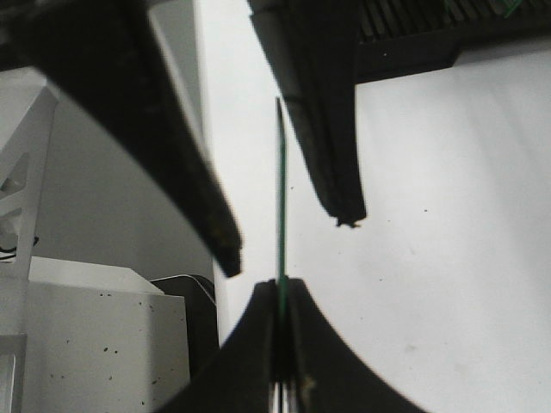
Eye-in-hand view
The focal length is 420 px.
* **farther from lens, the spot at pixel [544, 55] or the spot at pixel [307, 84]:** spot at pixel [544, 55]
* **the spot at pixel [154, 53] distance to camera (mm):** 86
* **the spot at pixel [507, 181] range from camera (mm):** 290
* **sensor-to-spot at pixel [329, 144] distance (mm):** 103
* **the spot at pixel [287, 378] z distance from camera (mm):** 100
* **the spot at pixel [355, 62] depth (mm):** 101
